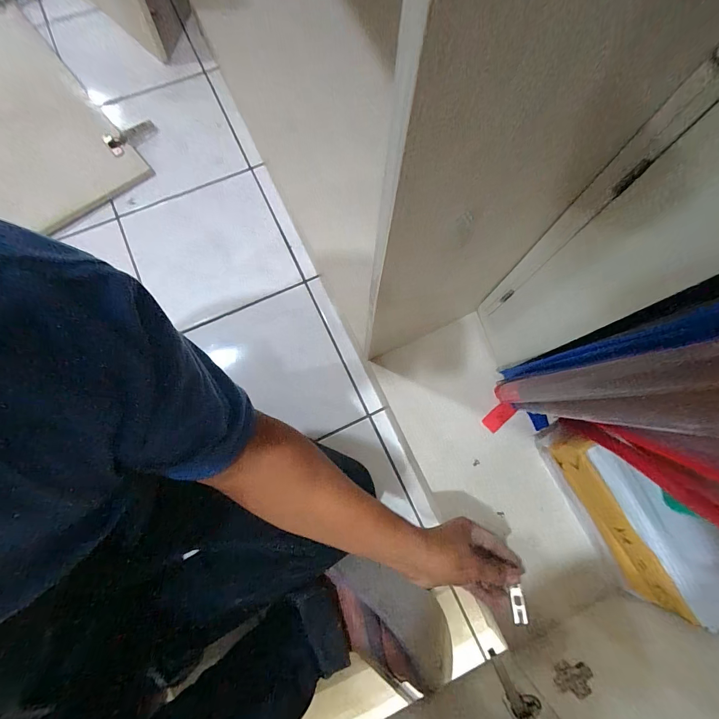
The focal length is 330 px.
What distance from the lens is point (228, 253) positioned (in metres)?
0.659

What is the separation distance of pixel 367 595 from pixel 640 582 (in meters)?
0.338

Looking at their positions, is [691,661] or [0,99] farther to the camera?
[0,99]

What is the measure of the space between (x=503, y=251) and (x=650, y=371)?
0.174m

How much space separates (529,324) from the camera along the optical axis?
423 millimetres

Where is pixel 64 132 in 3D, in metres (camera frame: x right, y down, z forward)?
(-0.632, -0.487, 0.718)

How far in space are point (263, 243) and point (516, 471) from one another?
0.602 metres

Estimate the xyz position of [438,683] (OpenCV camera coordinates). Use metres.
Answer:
(0.104, 0.424, 0.438)

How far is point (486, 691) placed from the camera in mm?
402

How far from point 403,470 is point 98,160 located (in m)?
0.906

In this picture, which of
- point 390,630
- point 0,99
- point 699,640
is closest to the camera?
point 699,640

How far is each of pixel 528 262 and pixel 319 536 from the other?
381 millimetres

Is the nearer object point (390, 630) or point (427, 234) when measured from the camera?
point (427, 234)

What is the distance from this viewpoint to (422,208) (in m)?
0.290

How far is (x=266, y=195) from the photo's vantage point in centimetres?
69.1

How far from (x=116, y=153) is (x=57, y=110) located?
148mm

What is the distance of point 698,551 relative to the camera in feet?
1.236

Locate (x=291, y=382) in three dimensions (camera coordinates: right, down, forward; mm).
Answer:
(-124, 41, 606)

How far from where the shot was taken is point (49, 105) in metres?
0.706

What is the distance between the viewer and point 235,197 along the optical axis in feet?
2.142

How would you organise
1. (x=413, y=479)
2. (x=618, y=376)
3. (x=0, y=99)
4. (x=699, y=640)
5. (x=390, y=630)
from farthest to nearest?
(x=0, y=99) → (x=413, y=479) → (x=390, y=630) → (x=699, y=640) → (x=618, y=376)

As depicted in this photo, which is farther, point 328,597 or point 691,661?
point 328,597

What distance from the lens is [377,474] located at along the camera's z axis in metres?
0.576
